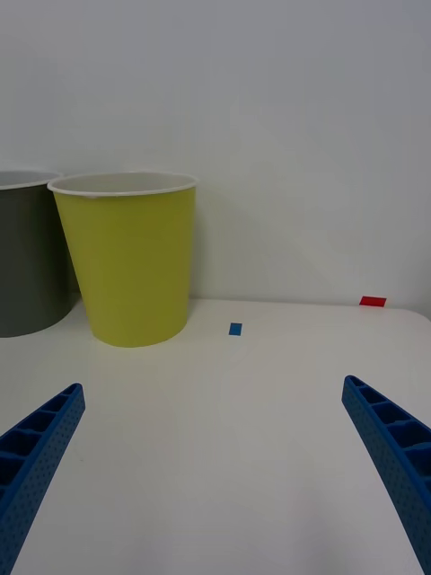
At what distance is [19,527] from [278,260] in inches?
21.95

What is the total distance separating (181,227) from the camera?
18.57 inches

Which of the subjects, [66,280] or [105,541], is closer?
[105,541]

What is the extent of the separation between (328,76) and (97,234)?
0.380m

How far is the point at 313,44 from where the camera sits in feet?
1.532

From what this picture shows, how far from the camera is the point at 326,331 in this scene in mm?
546

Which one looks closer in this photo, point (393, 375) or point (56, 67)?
point (393, 375)

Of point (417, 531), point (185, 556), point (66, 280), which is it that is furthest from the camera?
point (66, 280)

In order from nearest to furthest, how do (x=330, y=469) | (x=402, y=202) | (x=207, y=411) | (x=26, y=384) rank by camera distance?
(x=330, y=469), (x=207, y=411), (x=26, y=384), (x=402, y=202)

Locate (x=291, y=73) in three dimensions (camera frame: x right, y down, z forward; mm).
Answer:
(111, -303, 488)

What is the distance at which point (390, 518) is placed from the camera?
0.281 m

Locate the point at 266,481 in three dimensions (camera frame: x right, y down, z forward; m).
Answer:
(0.050, 0.174, 0.320)

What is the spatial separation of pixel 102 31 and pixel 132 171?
199 millimetres

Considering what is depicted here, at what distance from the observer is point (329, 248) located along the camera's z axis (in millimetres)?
589

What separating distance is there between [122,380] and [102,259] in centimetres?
16.2

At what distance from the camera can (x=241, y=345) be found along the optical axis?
1.715 feet

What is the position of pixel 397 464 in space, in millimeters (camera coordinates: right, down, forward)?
(54, 50, 101)

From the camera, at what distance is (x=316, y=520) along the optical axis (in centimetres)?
28.6

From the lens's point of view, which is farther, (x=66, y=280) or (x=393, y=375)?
(x=66, y=280)

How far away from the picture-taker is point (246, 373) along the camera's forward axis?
461mm

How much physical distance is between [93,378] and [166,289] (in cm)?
15.5

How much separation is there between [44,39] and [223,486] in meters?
0.662

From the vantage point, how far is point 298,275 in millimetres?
622
